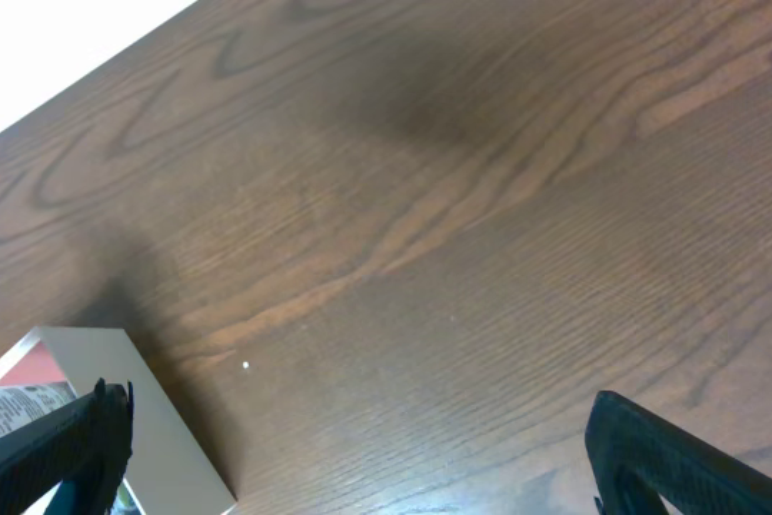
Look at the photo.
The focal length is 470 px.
Input: alignment move for the box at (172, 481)?
Output: 13.7 cm to the left, then 22.0 cm down
